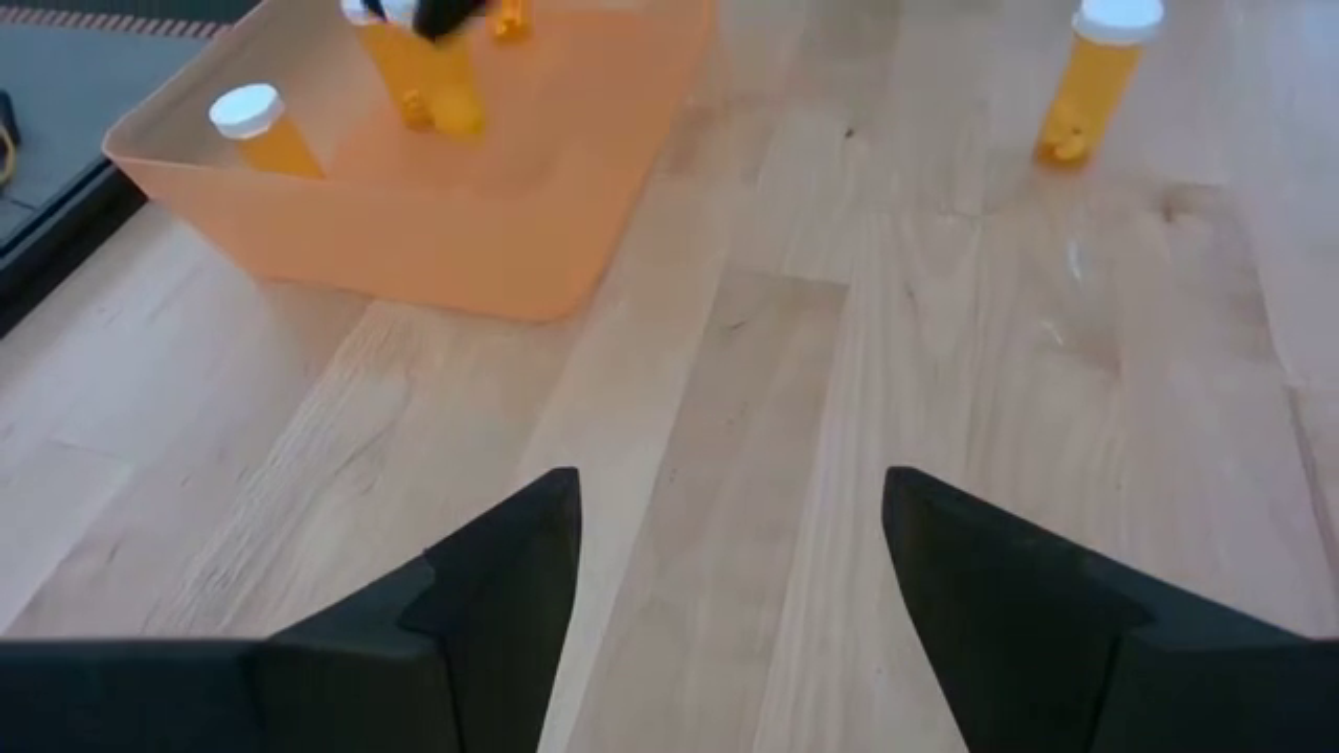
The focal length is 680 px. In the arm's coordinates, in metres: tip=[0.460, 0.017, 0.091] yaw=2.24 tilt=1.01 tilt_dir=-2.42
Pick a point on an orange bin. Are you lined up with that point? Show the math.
Orange bin: pixel (471, 226)
Where the gripper would land if lowered vertically: (744, 665)
Error right in the image ≈ -0.078 m
Error up in the image ≈ 0.120 m
Image right, in the arm's axes = (cos(yaw), sin(yaw)) = (cos(2.24), sin(2.24)) = (-0.620, 0.784)
Image up, in the arm's axes = (-sin(yaw), cos(yaw)) = (-0.784, -0.620)
Move = error right · image right + error up · image up = -0.078 · (-0.620, 0.784) + 0.120 · (-0.784, -0.620) = (-0.046, -0.136) m
New position = tip + move = (0.460, 0.017) + (-0.046, -0.136) = (0.414, -0.119) m
Length of the move = √((-0.046)² + (-0.136)²) = 0.144 m
Lined up (within 0.02 m)? 0.144 ≥ 0.02, so no
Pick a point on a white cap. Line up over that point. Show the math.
White cap: pixel (247, 107)
Where the gripper would land if lowered vertically: (744, 665)
Error right in the image ≈ -0.176 m
Error up in the image ≈ 0.189 m
Image right, in the arm's axes = (cos(yaw), sin(yaw)) = (cos(2.24), sin(2.24)) = (-0.620, 0.784)
Image up, in the arm's axes = (-sin(yaw), cos(yaw)) = (-0.784, -0.620)
Move = error right · image right + error up · image up = -0.176 · (-0.620, 0.784) + 0.189 · (-0.784, -0.620) = (-0.039, -0.255) m
New position = tip + move = (0.460, 0.017) + (-0.039, -0.255) = (0.421, -0.238) m
Length of the move = √((-0.039)² + (-0.255)²) = 0.258 m
Lined up before the move (within 0.02 m)? 0.258 ≥ 0.02, so no
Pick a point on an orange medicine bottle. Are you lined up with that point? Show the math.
Orange medicine bottle: pixel (1076, 128)
Where the gripper would land if lowered vertically: (744, 665)
Error right in the image ≈ 0.145 m
Error up in the image ≈ 0.193 m
Image right, in the arm's axes = (cos(yaw), sin(yaw)) = (cos(2.24), sin(2.24)) = (-0.620, 0.784)
Image up, in the arm's axes = (-sin(yaw), cos(yaw)) = (-0.784, -0.620)
Move = error right · image right + error up · image up = 0.145 · (-0.620, 0.784) + 0.193 · (-0.784, -0.620) = (-0.241, -0.006) m
New position = tip + move = (0.460, 0.017) + (-0.241, -0.006) = (0.219, 0.011) m
Length of the move = √((-0.241)² + (-0.006)²) = 0.241 m
Lined up (within 0.02 m)? 0.241 ≥ 0.02, so no
